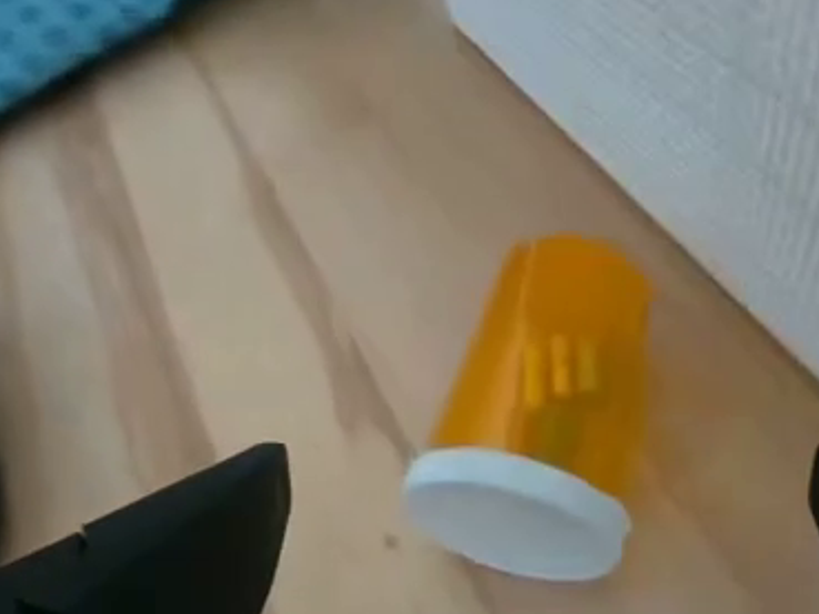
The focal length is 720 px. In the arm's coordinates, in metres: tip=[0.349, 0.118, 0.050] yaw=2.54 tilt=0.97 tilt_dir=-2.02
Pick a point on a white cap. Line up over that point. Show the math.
White cap: pixel (507, 508)
Where the gripper would land: (570, 543)
Offset right in the picture ≈ -0.011 m
Offset up in the picture ≈ 0.006 m
Picture right, in the arm's axes = (cos(yaw), sin(yaw)) = (cos(2.54), sin(2.54)) = (-0.824, 0.566)
Picture up, in the arm's axes = (-sin(yaw), cos(yaw)) = (-0.566, -0.824)
Move = offset right × picture right + offset up × picture up = -0.011 × (-0.824, 0.566) + 0.006 × (-0.566, -0.824) = (0.006, -0.011) m
New position = tip + move = (0.349, 0.118) + (0.006, -0.011) = (0.355, 0.107) m
Distance to move = √(0.006² + (-0.011)²) = 0.013 m
Already lined up (within 0.02 m)? 0.013 < 0.02, so yes
